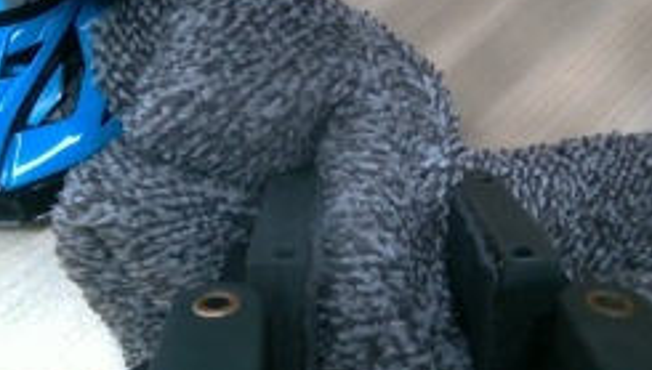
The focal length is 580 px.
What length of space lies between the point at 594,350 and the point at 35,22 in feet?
0.350

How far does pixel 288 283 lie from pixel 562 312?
0.109 ft

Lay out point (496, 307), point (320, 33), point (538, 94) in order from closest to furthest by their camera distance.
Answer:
point (496, 307)
point (320, 33)
point (538, 94)

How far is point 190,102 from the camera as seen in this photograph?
0.085m

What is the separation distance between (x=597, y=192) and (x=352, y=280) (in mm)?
55

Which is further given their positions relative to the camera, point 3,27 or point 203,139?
point 3,27

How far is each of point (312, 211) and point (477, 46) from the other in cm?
8.6

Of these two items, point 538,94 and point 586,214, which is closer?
point 586,214

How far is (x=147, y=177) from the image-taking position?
8.7cm

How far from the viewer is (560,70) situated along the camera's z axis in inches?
5.82

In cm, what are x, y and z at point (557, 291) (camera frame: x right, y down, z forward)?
(2.9, 1.3, 7.2)

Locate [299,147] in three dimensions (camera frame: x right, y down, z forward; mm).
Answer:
(-4, -6, 92)

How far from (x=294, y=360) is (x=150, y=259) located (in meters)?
0.028

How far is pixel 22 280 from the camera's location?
114 mm

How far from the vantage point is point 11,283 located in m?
0.114

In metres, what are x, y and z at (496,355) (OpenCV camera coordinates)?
(0.022, 0.022, 0.074)

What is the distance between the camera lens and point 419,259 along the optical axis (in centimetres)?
8.5

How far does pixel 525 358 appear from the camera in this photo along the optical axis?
0.244ft

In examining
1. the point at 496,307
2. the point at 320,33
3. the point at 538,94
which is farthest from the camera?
the point at 538,94

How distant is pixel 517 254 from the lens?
2.89 inches

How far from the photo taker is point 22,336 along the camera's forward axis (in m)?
0.111

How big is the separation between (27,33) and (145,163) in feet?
0.140
